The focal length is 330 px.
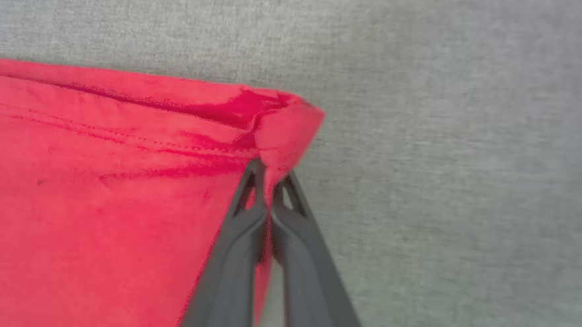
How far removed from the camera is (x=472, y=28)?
15.8 cm

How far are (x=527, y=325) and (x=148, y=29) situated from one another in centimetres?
22.9

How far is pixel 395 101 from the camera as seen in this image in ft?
0.507

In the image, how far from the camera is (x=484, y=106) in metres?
0.155

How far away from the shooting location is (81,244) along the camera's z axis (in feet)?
0.491

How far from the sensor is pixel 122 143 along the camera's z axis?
0.149 meters

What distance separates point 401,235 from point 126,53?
0.528 feet

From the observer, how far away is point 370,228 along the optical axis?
6.02 inches

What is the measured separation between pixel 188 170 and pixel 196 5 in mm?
85

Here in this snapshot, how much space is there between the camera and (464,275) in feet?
0.503

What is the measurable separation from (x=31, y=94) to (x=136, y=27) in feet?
0.210

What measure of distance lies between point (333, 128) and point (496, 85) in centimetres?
7.9

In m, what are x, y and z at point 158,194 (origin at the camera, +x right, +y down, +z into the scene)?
(-0.063, 0.015, 0.150)

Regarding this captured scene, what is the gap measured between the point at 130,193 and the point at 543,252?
0.632ft

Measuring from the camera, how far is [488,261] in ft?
0.503

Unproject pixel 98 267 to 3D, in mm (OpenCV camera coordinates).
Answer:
(-92, 50, 149)

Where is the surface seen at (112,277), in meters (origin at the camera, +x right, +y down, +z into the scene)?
(-0.084, 0.054, 0.148)

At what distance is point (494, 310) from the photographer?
15.3cm
